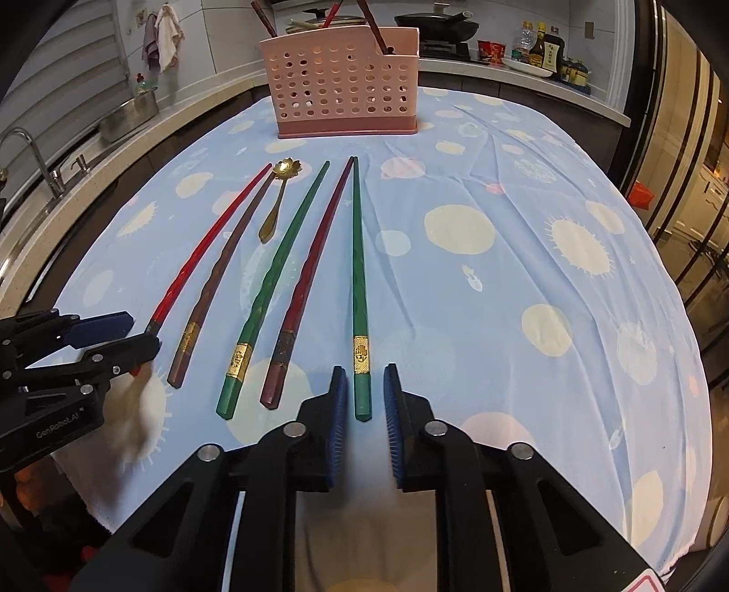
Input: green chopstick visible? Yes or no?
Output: yes
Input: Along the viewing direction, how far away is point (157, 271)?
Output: Around 18.3 cm.
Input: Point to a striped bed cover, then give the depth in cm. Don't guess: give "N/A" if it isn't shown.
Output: N/A
